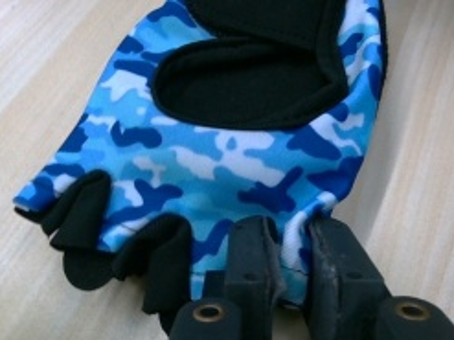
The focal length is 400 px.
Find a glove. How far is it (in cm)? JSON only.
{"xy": [219, 136], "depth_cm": 8.8}
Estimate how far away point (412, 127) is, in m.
0.132
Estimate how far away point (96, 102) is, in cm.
9.9
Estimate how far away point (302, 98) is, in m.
0.099
